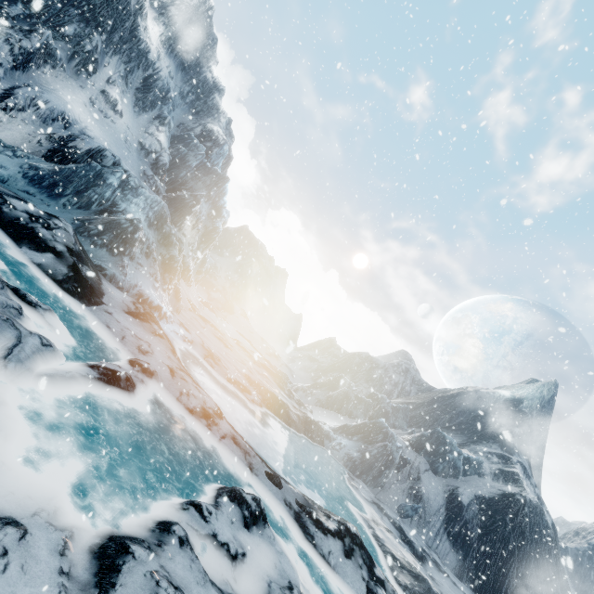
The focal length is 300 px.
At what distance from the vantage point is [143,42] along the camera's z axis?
2802 centimetres

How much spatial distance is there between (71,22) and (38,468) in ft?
102

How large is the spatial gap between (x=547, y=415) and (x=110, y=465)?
68.0m

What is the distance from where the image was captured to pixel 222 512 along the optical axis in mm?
6840

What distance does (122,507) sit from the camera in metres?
5.34

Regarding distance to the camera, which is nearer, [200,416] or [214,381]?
[200,416]

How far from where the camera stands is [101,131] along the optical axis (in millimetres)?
23625

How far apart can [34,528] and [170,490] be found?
3.47 metres

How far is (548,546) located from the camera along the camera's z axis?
28.2m

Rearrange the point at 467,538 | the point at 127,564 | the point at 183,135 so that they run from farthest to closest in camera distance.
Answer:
the point at 183,135
the point at 467,538
the point at 127,564

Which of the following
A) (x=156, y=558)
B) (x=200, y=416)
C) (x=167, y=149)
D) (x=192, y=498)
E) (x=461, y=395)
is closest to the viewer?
(x=156, y=558)

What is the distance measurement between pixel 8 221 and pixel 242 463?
11.8m

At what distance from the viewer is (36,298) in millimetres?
8852

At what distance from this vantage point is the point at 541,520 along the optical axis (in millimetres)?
29562

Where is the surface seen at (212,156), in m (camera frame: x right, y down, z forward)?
(-10.80, -17.89, 37.78)

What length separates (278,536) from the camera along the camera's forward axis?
28.0 ft

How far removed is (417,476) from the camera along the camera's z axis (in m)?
31.3

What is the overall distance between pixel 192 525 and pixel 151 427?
10.0 ft

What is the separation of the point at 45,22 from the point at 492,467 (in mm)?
60260

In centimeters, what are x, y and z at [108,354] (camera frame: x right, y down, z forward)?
(-600, 181, 944)

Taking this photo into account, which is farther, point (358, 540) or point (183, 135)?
point (183, 135)

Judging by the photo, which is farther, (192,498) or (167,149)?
(167,149)

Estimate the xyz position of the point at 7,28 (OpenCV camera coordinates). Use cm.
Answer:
(-1643, -1527, 1688)
